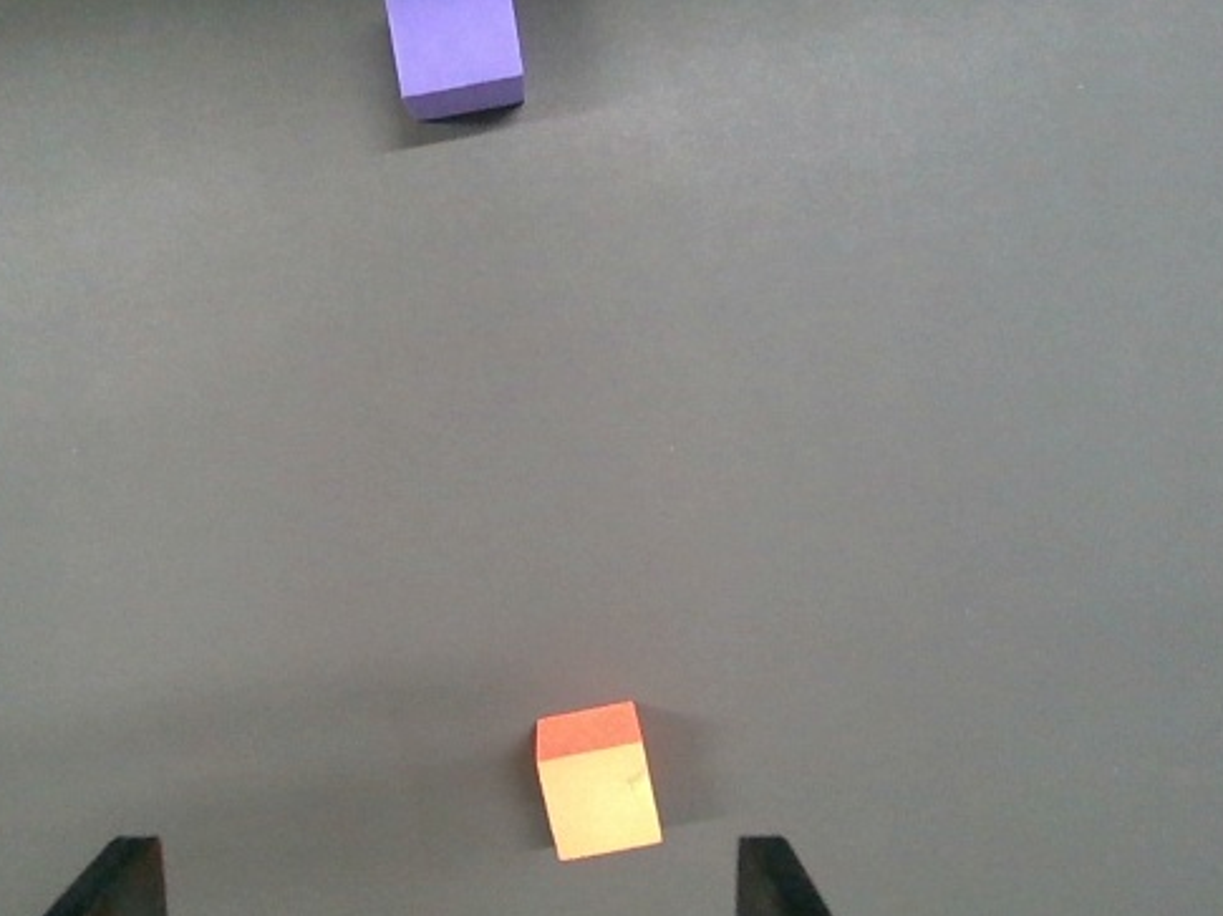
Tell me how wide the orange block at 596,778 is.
about 6.3 cm
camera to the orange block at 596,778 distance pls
about 55.2 cm
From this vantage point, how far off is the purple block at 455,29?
about 47.5 cm
